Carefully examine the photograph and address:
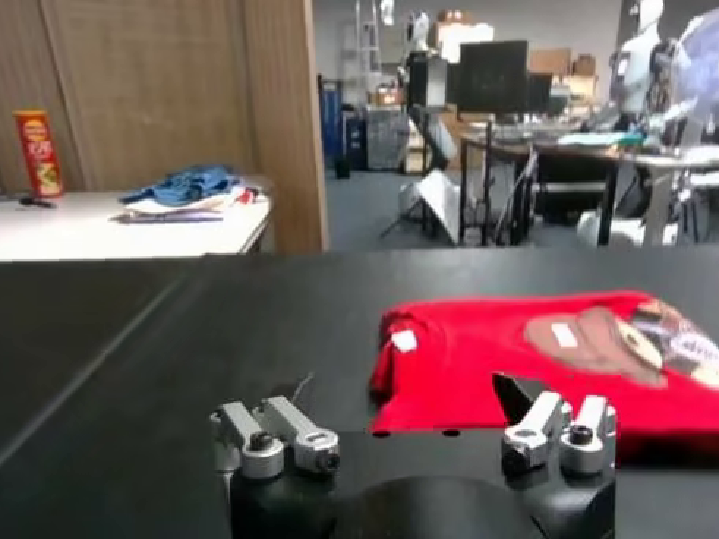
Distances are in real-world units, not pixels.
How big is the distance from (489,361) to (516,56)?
7.050 feet

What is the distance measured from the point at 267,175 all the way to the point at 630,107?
96.75 inches

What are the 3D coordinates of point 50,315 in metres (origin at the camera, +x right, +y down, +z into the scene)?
(-0.360, 0.054, 0.579)

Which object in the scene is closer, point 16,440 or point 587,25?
point 16,440

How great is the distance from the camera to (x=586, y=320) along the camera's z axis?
417mm

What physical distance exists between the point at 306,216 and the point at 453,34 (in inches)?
226.73

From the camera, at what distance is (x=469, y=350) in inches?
15.41

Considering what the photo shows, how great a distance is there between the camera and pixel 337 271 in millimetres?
676

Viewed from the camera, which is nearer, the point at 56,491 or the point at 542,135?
the point at 56,491

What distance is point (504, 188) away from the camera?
3.47 m

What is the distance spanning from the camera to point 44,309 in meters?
0.59

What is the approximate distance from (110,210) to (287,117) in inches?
18.00

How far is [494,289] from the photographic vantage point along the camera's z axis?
1.982 feet

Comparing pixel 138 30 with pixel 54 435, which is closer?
pixel 54 435

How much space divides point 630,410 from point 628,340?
86 millimetres

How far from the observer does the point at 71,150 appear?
4.610 feet

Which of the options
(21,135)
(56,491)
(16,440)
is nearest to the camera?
(56,491)

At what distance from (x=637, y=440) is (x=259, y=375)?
0.30 m

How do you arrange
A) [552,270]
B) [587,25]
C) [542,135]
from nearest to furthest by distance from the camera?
[552,270]
[542,135]
[587,25]

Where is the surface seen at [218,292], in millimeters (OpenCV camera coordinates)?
(-178, 29, 625)

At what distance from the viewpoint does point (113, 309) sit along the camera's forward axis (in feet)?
1.92

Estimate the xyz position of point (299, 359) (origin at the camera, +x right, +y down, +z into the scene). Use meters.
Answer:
(-0.056, 0.085, 0.461)

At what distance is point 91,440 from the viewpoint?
364mm
